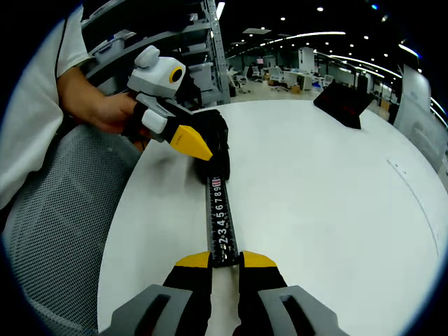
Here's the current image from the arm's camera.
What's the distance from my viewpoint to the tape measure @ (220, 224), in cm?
Around 13.3 cm.
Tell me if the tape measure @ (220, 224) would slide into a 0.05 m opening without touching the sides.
Yes
